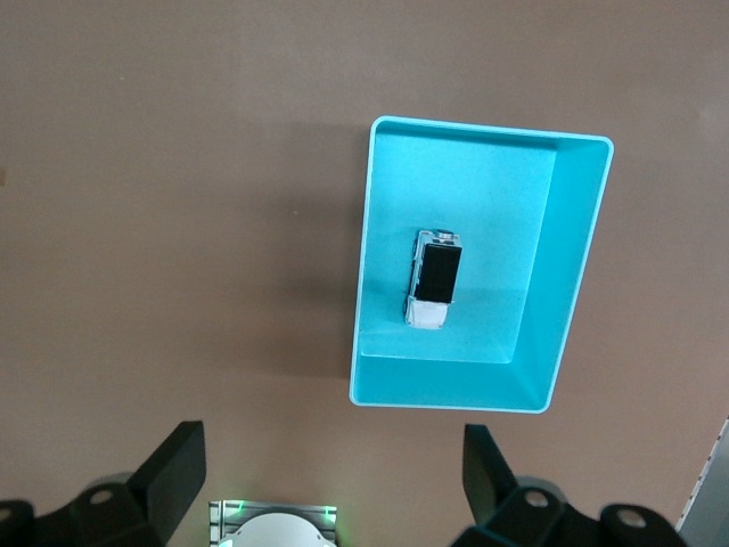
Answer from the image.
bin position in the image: x=568, y=286
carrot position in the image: no carrot in view
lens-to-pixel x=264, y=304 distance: 22.7 inches
